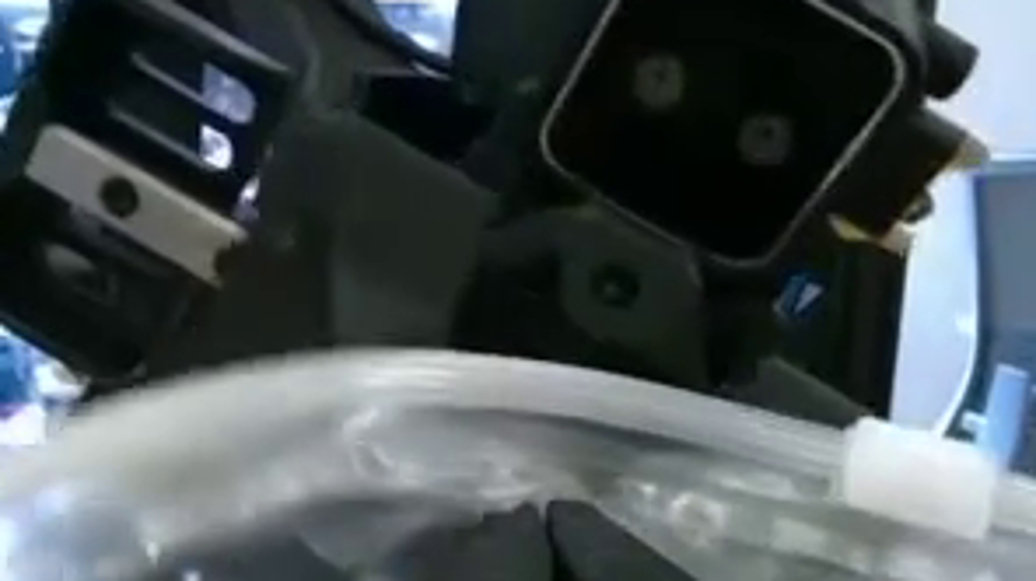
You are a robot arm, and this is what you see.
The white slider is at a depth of 15.4cm.
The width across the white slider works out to 1.3cm.
